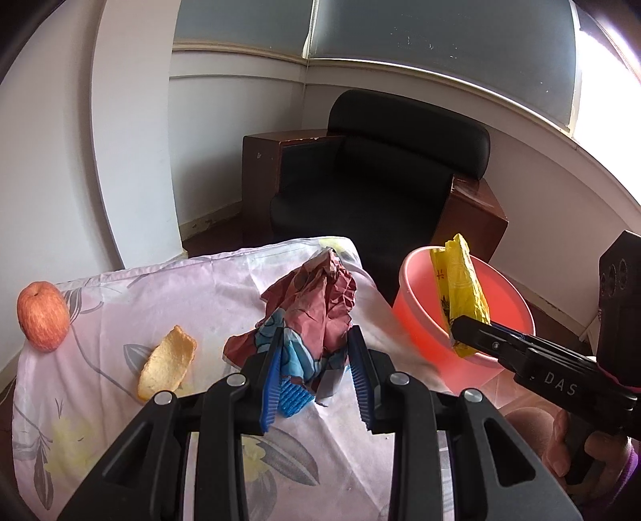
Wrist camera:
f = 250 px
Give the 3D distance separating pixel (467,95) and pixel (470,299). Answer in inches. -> 49.3 inches
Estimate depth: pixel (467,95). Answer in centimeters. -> 80.7 centimeters
